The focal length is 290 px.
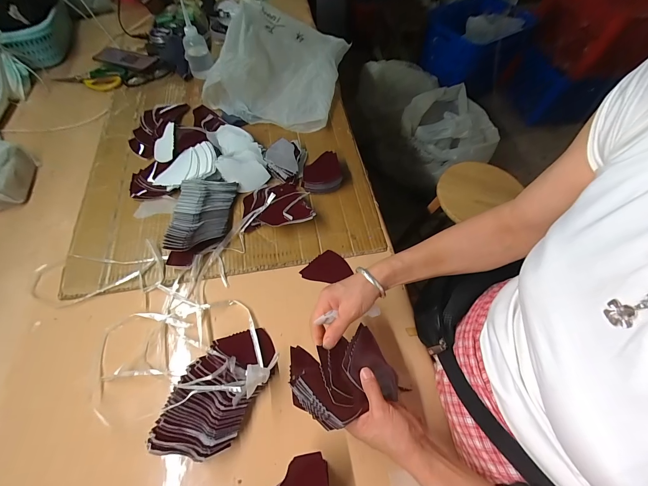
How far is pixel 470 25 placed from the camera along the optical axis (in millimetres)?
1893

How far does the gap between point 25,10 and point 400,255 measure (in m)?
1.177

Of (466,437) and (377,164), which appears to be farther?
(377,164)

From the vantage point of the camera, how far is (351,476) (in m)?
0.399

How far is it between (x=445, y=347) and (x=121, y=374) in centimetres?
48.6

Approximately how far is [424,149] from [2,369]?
164.7 centimetres

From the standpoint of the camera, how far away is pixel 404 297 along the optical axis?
0.512m

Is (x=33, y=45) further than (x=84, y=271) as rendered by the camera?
Yes

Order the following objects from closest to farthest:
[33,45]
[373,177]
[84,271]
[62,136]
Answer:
[84,271] < [62,136] < [33,45] < [373,177]

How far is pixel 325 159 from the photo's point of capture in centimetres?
64.7

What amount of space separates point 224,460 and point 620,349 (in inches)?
18.09

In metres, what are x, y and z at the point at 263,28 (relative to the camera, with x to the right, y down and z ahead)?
(-0.181, -0.647, 0.877)

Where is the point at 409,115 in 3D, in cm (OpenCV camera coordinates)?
(47.8, -71.8, 163.2)

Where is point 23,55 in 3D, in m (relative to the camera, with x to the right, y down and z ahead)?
(-0.806, -0.503, 0.777)

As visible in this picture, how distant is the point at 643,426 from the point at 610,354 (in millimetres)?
40

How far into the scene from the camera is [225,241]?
57.0cm

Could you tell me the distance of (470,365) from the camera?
366 millimetres

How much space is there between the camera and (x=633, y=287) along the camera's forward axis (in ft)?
0.593

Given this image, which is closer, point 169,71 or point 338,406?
point 338,406

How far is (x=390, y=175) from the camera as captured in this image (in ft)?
4.825

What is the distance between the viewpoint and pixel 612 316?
191 millimetres

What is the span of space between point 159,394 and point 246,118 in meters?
0.624

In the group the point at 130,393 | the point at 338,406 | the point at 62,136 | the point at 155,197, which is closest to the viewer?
the point at 338,406
